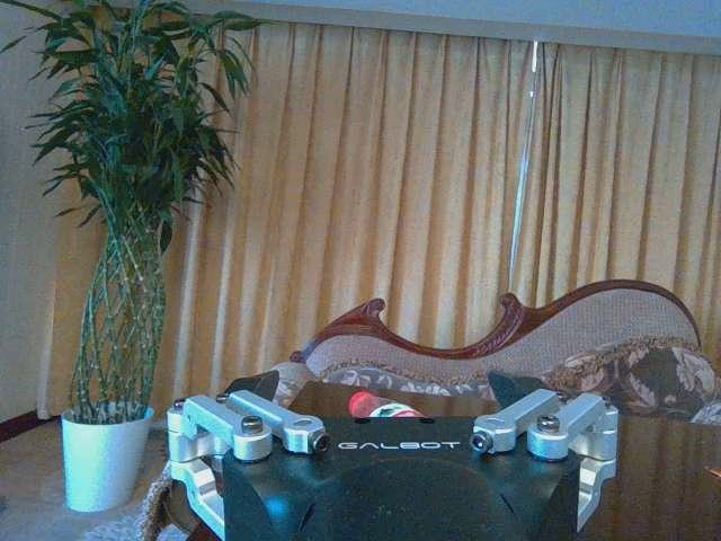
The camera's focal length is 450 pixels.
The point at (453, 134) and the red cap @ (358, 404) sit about 2.18 m from each other.
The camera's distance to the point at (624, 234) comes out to 2.39 m.
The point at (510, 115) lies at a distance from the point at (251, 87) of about 1.41 m.
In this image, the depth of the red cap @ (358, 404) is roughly 0.47 m.
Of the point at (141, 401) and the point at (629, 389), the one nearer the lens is the point at (629, 389).
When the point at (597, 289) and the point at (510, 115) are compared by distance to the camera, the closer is the point at (597, 289).
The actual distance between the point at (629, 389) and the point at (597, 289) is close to 0.47 m.
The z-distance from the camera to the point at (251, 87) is 2.40 m.
